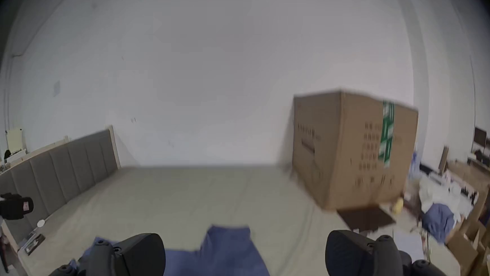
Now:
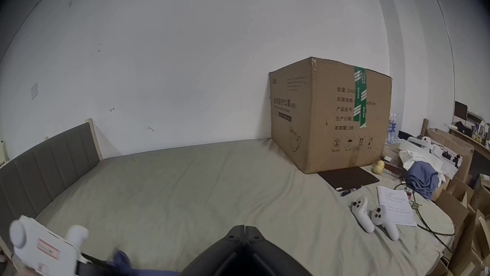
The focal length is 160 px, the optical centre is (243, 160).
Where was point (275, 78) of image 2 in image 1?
[301, 103]
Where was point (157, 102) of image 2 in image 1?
[180, 118]
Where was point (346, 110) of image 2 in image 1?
[372, 148]
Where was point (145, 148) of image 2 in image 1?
[164, 162]
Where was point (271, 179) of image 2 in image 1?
[288, 215]
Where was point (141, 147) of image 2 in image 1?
[160, 160]
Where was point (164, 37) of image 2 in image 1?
[190, 53]
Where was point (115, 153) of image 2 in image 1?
[133, 163]
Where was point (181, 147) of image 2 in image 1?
[200, 165]
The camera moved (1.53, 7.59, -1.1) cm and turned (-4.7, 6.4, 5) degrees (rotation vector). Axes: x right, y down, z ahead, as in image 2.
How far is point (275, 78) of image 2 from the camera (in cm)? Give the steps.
In image 1: (301, 103)
Lens distortion: too large to triangulate
Estimated depth ≈ 93.2 cm
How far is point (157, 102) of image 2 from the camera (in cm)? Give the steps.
In image 1: (180, 118)
Lens distortion: too large to triangulate
Estimated depth ≈ 101.4 cm
